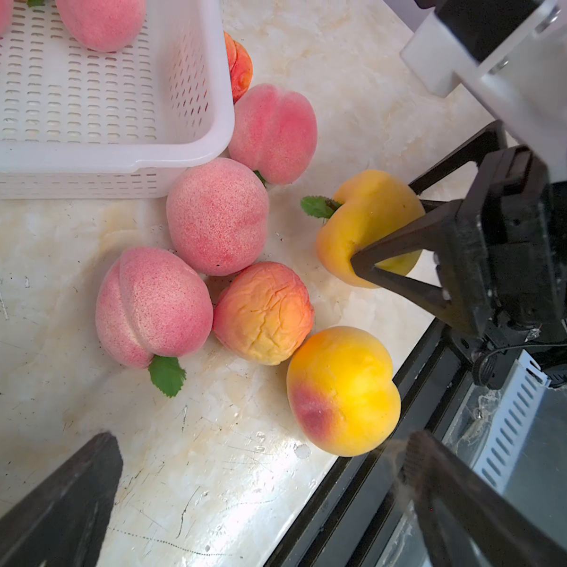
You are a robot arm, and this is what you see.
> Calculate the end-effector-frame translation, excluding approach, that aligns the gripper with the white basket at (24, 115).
left 19.9cm, then up 7.8cm
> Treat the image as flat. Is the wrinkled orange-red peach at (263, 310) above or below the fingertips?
above
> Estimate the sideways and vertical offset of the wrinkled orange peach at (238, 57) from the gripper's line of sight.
left 1.8cm, then up 12.1cm
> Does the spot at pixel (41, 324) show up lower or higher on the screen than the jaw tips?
higher
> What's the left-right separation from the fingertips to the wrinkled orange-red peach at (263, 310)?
right 0.3cm
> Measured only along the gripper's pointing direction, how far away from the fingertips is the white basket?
23.4cm
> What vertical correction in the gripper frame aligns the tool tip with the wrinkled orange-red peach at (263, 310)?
down 2.8cm
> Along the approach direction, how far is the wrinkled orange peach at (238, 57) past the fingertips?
28.0cm
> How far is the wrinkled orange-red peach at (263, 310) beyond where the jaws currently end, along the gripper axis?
11.5cm
